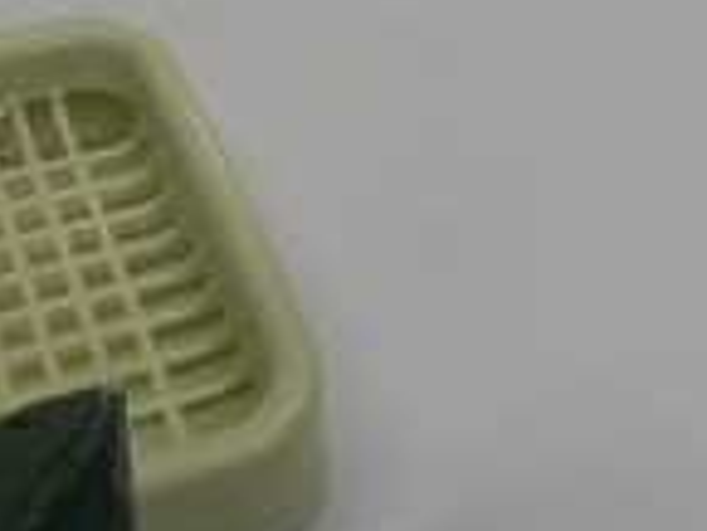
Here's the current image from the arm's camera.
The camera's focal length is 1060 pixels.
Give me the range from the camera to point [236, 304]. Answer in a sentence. Seen from the camera, point [236, 304] lies at a depth of 7.5 inches.
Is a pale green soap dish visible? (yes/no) Yes
